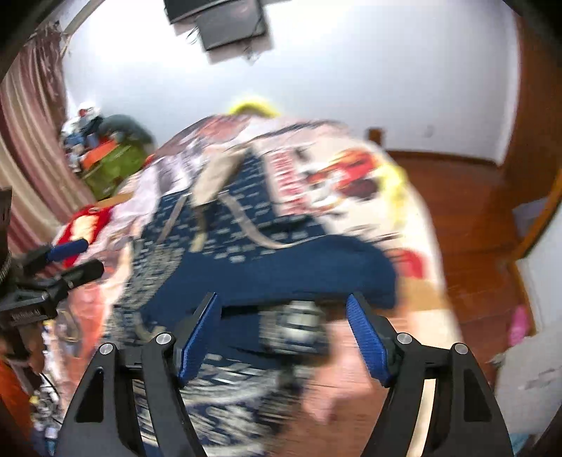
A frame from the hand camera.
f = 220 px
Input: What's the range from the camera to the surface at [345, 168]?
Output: 0.413 m
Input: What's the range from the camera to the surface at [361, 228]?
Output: 0.320 m
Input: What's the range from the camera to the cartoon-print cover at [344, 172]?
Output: 0.407 m
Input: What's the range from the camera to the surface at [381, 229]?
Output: 0.309 m
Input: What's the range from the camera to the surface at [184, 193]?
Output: 0.417 m
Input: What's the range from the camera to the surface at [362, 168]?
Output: 0.402 m
